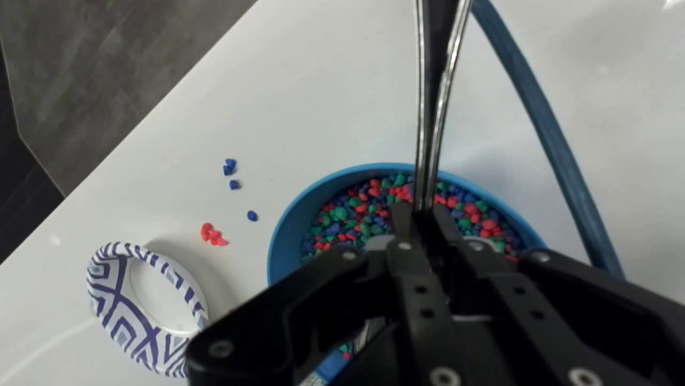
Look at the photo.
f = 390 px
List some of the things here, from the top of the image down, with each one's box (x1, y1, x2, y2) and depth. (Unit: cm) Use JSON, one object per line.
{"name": "blue hose", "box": [472, 0, 625, 279], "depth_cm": 14.1}
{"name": "blue bowl", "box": [267, 163, 545, 383], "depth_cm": 26.4}
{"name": "green pebble", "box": [333, 206, 348, 220], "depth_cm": 23.9}
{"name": "patterned paper bowl", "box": [87, 242, 209, 378], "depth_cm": 38.7}

